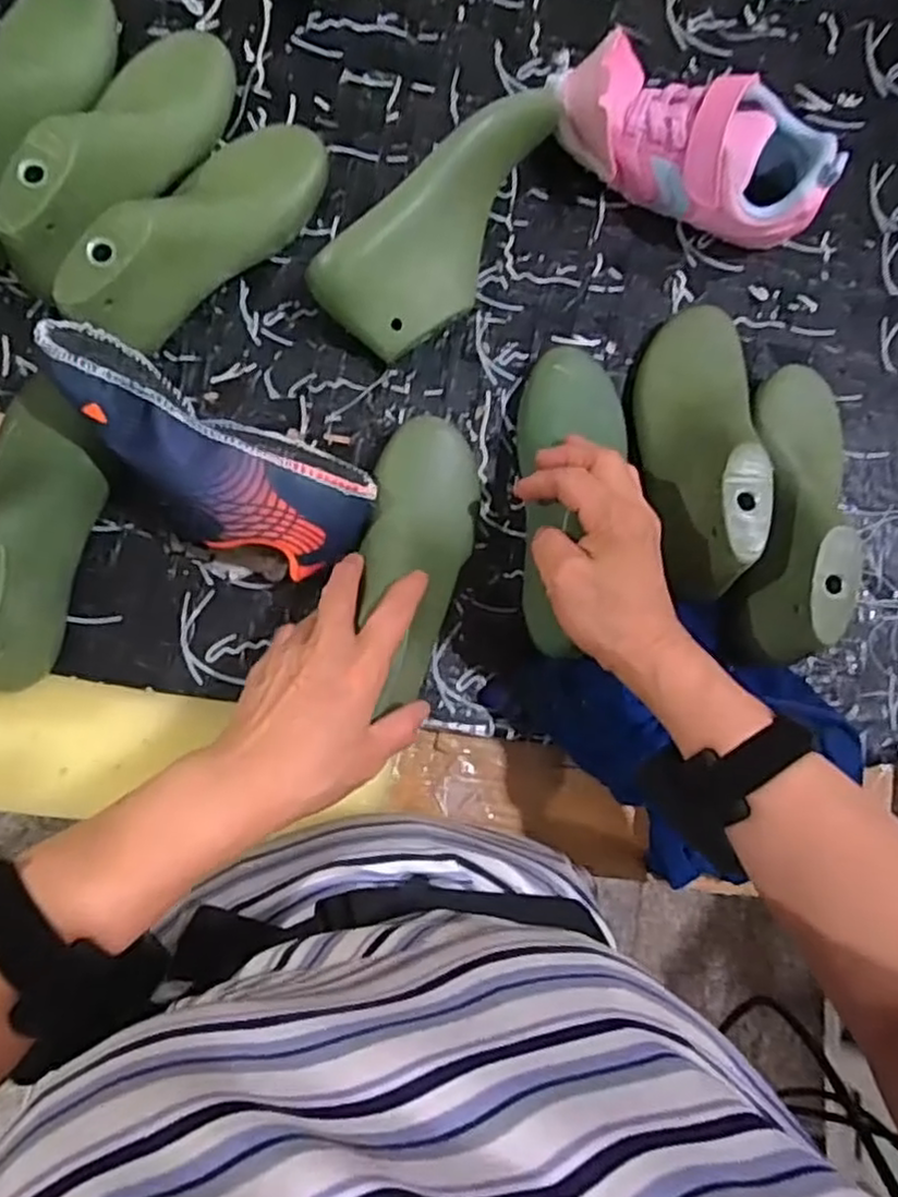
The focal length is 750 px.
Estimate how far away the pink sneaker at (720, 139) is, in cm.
51.8
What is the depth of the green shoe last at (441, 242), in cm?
49.8
